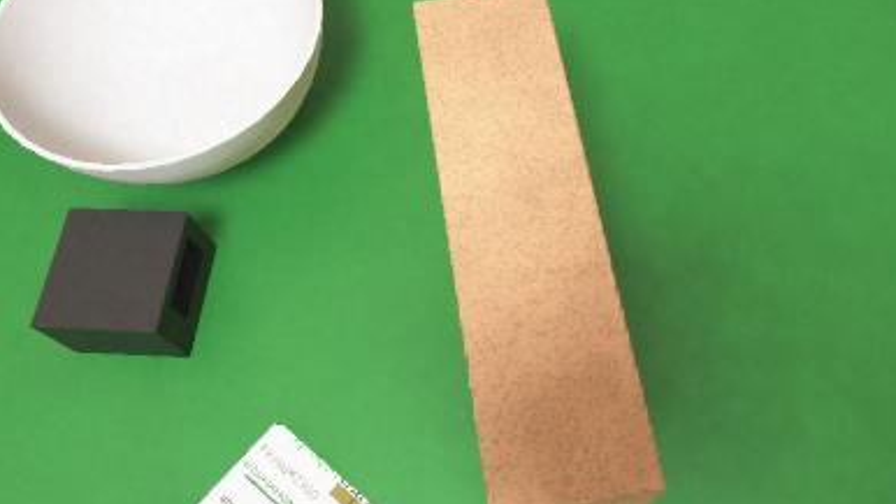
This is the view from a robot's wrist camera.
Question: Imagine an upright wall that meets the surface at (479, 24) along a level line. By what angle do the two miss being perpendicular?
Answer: 0°

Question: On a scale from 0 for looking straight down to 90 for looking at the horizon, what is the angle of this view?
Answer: 28°

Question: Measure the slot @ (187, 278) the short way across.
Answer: 0.7 inches

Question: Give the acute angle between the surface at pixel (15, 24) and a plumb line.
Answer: 15°

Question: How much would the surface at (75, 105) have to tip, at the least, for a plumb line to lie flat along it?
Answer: 42°

